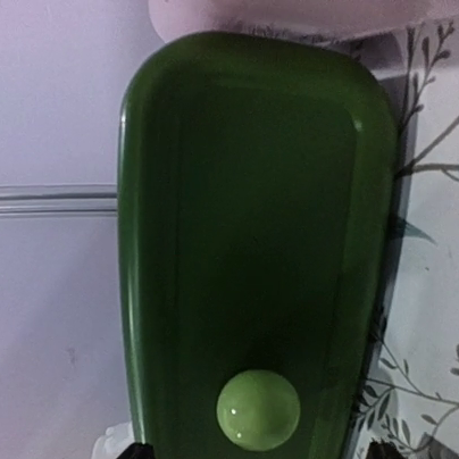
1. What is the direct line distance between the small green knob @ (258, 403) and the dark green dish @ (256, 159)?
6.2 cm
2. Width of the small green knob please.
2.3 cm
